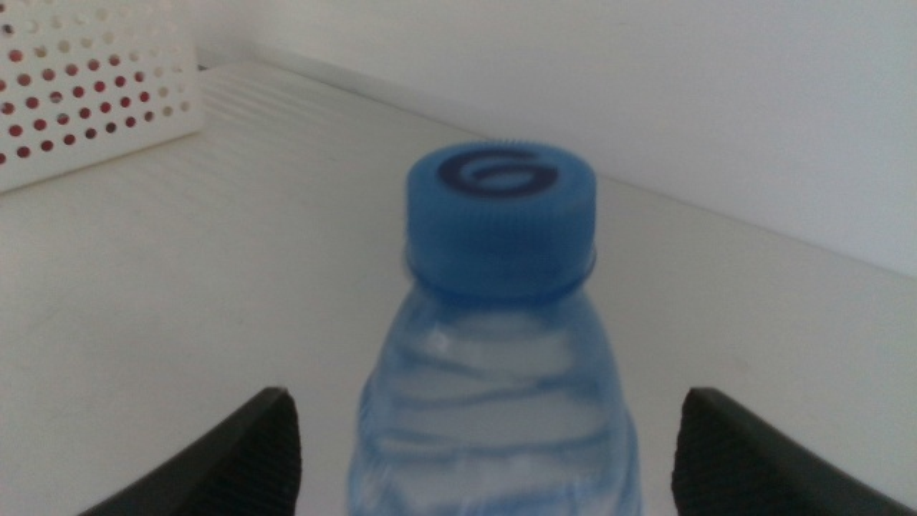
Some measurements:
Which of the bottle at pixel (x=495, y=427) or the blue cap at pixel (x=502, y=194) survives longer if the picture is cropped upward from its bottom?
the blue cap
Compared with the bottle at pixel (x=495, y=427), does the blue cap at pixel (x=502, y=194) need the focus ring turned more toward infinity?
yes
